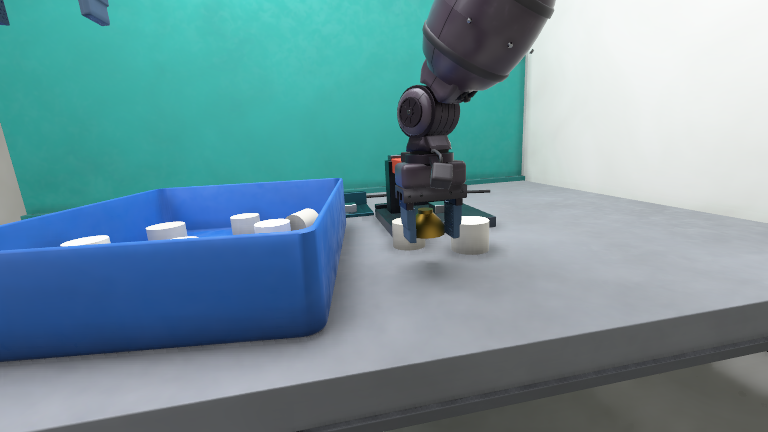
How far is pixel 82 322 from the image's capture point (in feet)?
1.138

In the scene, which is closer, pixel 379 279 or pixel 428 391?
pixel 428 391

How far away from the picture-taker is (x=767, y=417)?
111.4 cm

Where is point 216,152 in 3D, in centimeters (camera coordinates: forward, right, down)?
(131.8, -65.1, -24.7)

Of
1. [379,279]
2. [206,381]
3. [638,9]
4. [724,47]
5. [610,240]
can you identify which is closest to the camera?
[206,381]

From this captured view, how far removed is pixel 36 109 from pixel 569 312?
1696mm

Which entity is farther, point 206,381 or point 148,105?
point 148,105

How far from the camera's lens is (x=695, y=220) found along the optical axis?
2.407 feet

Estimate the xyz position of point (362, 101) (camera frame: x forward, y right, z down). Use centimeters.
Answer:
(138.5, -8.8, -46.8)

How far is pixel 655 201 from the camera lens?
0.966 meters

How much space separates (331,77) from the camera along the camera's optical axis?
1344 millimetres

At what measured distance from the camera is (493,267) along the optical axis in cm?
53.6

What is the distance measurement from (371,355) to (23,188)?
157.8 centimetres

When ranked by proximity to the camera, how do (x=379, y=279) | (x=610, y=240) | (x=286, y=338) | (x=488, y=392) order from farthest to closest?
(x=610, y=240)
(x=379, y=279)
(x=286, y=338)
(x=488, y=392)

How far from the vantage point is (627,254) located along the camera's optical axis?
22.04 inches

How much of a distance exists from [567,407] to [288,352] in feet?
4.115

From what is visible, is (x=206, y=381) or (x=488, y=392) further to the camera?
(x=488, y=392)

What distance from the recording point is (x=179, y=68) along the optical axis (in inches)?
48.71

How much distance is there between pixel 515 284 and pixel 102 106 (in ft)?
4.878

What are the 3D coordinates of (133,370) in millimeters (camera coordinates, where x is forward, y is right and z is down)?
(330, -244, 150)

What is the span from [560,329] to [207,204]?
31.32 inches

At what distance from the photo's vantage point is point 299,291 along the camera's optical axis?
0.355 m

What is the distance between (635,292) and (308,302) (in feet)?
1.330
